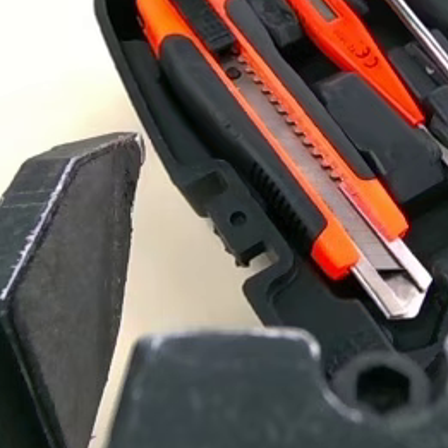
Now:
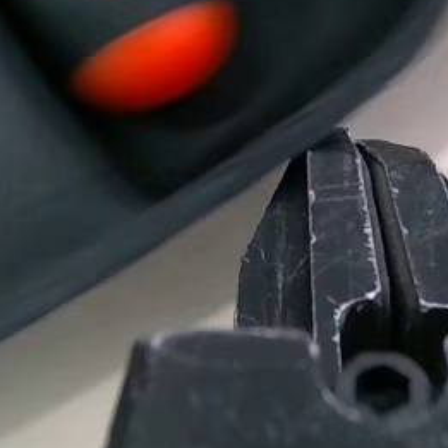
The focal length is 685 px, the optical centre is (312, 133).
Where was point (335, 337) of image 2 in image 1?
on the gripper
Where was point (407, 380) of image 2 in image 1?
on the gripper
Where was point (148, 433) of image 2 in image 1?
on the gripper
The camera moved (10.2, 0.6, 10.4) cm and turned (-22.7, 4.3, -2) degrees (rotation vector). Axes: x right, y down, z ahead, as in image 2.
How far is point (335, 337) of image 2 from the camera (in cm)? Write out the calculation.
Same point in image 1: it moves with the camera, so can't triangulate
Depth ≈ 6.0 cm
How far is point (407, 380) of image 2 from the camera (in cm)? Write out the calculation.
Same point in image 1: it moves with the camera, so can't triangulate
Depth ≈ 5.6 cm
